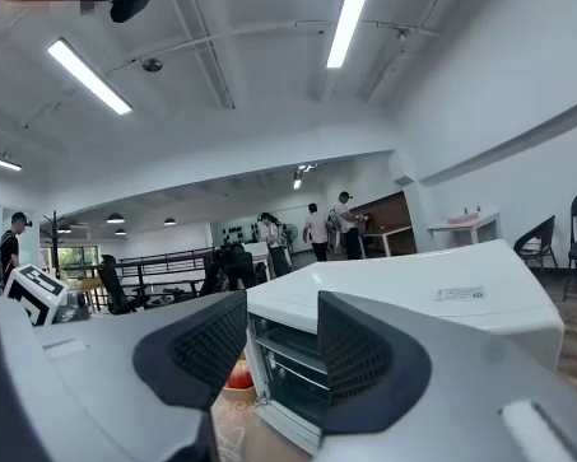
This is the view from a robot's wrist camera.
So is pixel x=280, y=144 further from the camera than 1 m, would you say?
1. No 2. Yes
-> 2. Yes
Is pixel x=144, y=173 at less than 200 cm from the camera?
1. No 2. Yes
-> 1. No
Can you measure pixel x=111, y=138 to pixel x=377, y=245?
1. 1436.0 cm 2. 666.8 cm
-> 2. 666.8 cm
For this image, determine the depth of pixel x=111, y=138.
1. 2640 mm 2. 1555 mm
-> 1. 2640 mm
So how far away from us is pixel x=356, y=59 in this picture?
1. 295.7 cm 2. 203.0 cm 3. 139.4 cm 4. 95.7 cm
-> 2. 203.0 cm
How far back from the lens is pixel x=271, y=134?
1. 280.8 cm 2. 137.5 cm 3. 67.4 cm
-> 1. 280.8 cm
